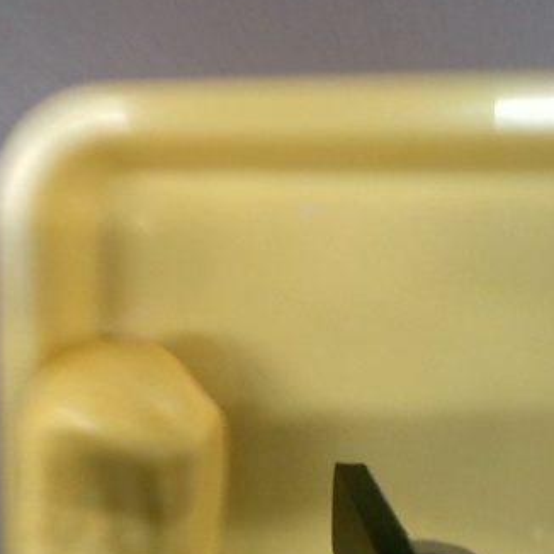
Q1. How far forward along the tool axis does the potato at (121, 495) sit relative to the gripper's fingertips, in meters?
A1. 0.025 meters

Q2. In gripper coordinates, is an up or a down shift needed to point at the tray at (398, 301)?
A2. Up

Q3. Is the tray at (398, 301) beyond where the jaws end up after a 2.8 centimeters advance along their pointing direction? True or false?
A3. True

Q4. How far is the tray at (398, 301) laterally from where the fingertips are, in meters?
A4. Right: 0.079 meters

